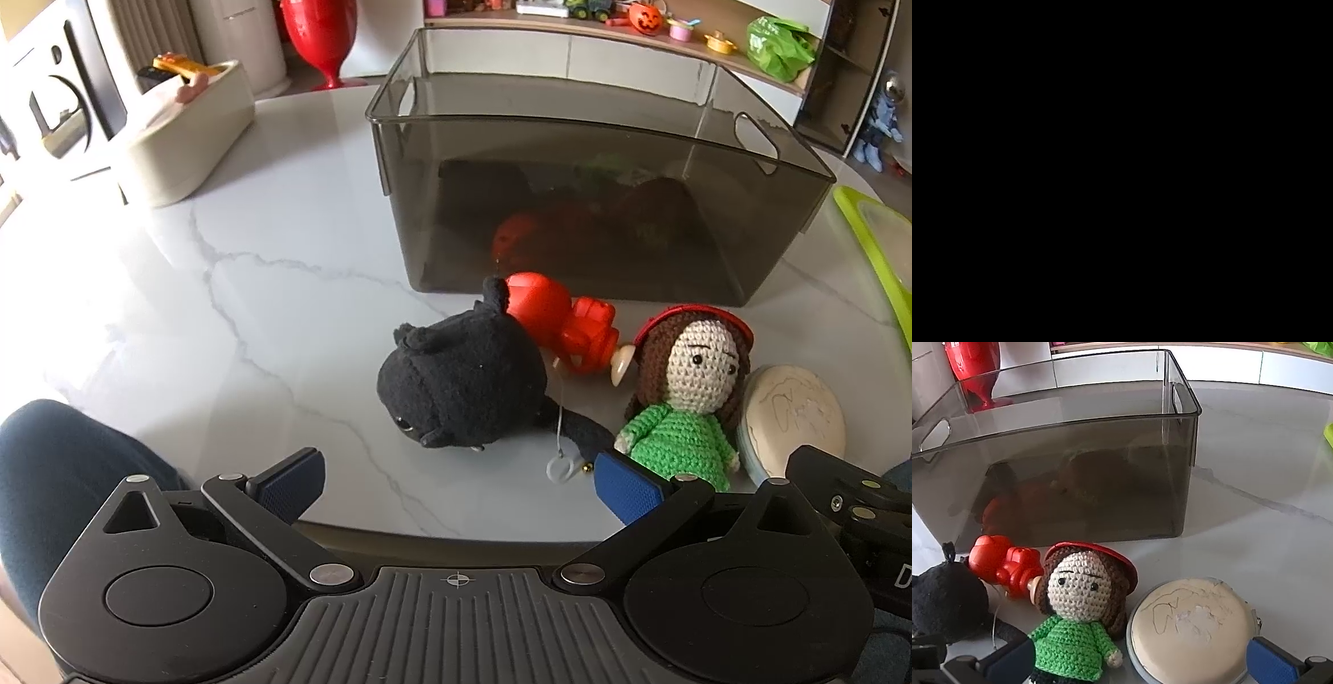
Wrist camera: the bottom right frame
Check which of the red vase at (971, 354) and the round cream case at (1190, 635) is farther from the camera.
the red vase
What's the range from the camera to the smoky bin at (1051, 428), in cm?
approximately 23.7 cm
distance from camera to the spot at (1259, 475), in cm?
approximately 40.2 cm
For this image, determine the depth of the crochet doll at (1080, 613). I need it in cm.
approximately 23.0 cm
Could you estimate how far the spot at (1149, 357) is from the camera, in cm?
approximately 38.6 cm
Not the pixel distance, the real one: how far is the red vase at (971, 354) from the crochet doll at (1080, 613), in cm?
approximately 146.0 cm
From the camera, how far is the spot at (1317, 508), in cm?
approximately 35.1 cm
